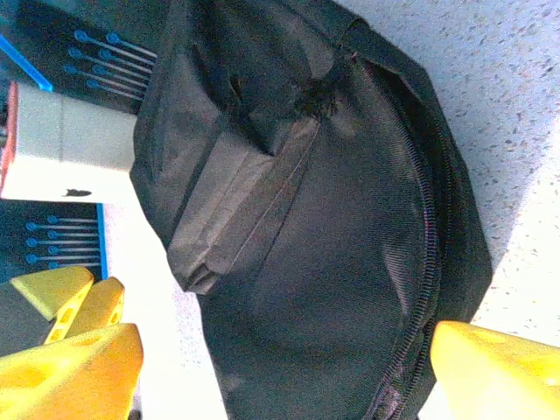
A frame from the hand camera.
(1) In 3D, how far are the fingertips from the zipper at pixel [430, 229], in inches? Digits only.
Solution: 4.0
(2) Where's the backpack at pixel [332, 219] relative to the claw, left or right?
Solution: right
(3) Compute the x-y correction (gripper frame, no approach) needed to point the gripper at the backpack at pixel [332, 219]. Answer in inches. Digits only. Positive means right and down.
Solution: (1.3, 1.3)
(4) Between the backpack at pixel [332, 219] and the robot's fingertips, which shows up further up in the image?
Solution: the backpack at pixel [332, 219]
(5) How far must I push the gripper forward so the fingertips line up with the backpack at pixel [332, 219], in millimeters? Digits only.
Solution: 138
